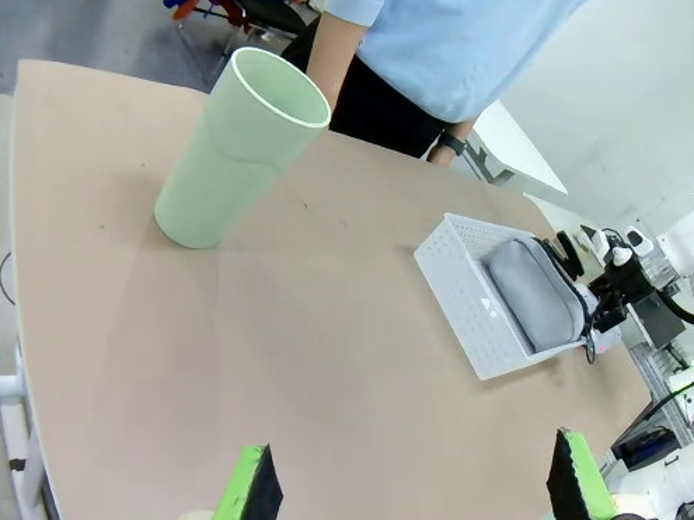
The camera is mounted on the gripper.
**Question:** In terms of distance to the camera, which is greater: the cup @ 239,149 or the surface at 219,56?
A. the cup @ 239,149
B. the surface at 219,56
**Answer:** B. the surface at 219,56

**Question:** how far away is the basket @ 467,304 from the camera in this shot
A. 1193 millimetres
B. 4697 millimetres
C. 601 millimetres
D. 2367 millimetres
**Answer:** C. 601 millimetres

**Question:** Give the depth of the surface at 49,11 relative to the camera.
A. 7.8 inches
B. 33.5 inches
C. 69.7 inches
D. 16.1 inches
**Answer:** C. 69.7 inches

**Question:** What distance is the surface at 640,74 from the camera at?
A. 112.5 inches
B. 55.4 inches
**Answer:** A. 112.5 inches

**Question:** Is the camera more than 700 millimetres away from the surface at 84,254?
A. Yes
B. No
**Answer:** B. No

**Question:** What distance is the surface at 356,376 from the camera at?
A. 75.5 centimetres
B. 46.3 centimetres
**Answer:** B. 46.3 centimetres

